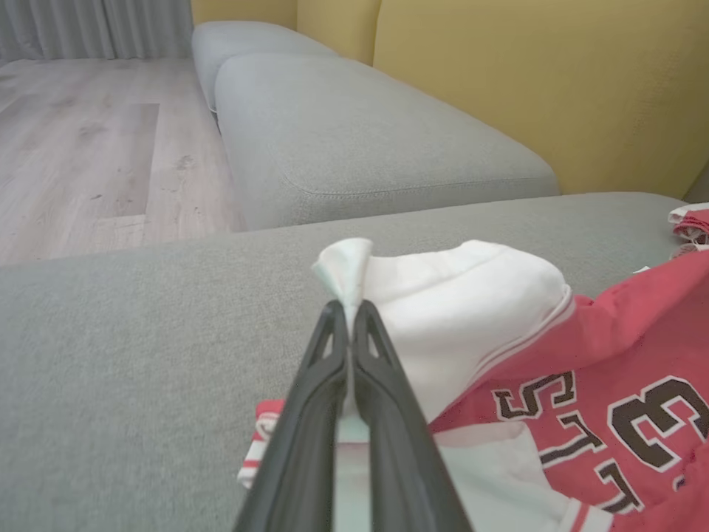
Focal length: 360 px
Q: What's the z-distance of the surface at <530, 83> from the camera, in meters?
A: 0.784 meters
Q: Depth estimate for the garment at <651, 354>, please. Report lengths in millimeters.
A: 243 millimeters
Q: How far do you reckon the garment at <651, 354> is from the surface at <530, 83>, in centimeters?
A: 72.7 centimeters
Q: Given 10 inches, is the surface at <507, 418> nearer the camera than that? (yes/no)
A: yes
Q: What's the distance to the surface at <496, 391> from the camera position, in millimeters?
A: 208 millimeters
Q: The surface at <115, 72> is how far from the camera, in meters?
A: 2.386 meters
